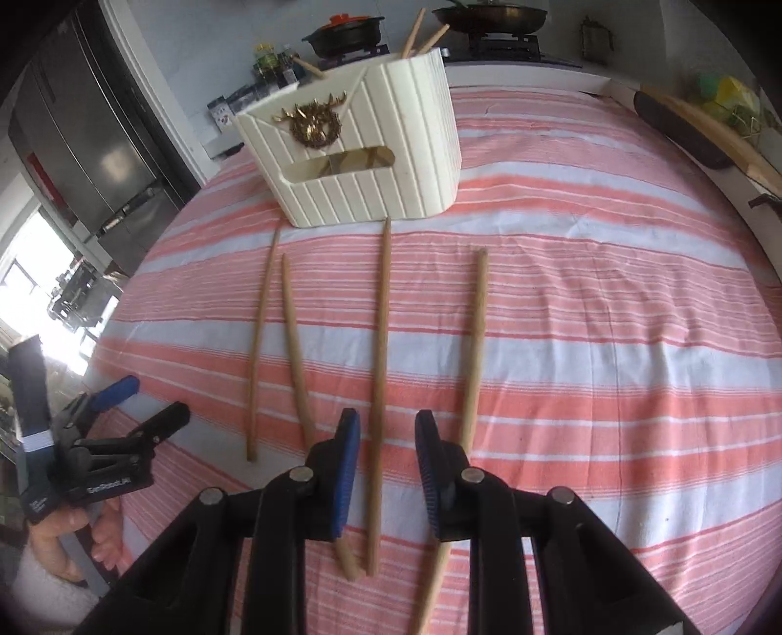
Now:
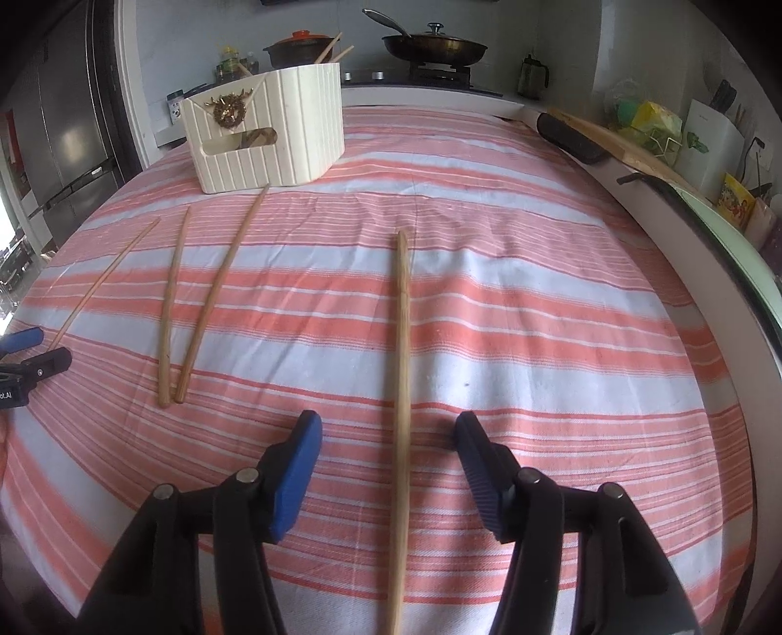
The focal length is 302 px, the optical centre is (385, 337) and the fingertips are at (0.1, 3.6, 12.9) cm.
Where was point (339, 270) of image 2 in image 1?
[542, 384]
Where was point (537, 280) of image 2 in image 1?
[716, 372]
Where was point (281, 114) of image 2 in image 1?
[397, 126]
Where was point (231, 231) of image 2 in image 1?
[364, 303]
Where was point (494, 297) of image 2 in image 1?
[689, 409]
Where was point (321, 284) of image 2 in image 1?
[526, 409]
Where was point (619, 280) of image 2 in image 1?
[763, 348]
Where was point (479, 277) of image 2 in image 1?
[676, 380]
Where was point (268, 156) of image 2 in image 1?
[383, 183]
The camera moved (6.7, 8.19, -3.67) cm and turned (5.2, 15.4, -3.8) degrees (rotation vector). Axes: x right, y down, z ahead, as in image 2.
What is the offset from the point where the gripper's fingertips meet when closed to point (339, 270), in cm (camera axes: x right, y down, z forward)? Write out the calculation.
Match in image 1: (542, 384)
Lens distortion: large, but it has little effect on this depth
Without the rotation = (542, 384) rotated by (-5.2, -15.4, 3.8) degrees = (448, 414)
Disparity in y = 414 − 270 = 144 px
Pixels from centre = 414 − 337 = 77 px
Depth = (focal length × move down − pixels from centre × move ahead) ÷ disparity = (302 × 8.19 − 77 × (-3.67)) ÷ 144 = (2473.38 − (-282.59)) ÷ 144 = 2755.97 ÷ 144 = 19.1 cm
Right of the camera = (x − centre x) × depth ÷ focal length = (339 − 385) × 19.1 ÷ 302 = -2.9 cm
Down from the camera = (y − centre y) × depth ÷ focal length = (270 − 337) × 19.1 ÷ 302 = -4.2 cm
Offset = (right, down, depth) − fingertips = (-2.9, -4.2, 19.1) − (0.1, 3.6, 12.9) = (-3.0, -7.8, 6.2) cm
Between the fingers? no
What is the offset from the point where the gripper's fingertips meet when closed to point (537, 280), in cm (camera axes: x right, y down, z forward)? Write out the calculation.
Match in image 1: (716, 372)
Lens distortion: too large to triangulate
Estimated depth ≈ 17.8 cm
Right of the camera ≈ 10.0 cm
Down from the camera ≈ -3.8 cm
Offset = (right, down, depth) − fingertips = (10.0, -3.8, 17.8) − (0.1, 3.6, 12.9) = (9.9, -7.4, 4.9) cm
Between the fingers? no
